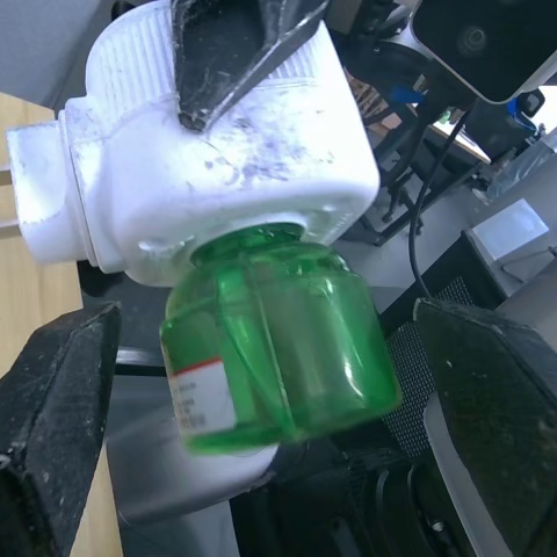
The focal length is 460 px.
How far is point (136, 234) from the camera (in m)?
0.086
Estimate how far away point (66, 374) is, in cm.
7.0
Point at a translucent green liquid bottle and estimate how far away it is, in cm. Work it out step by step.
Location: (275, 353)
Opposite edges: (235, 232), (299, 439)
Apparent size = √((299 − 235)² + (439 − 232)²) = 217 px
Real size ≈ 4.0 cm
Distance from the camera = focal length × real size / apparent size = 460 × 4.0 / 217 = 8.5 cm
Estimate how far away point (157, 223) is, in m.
0.083
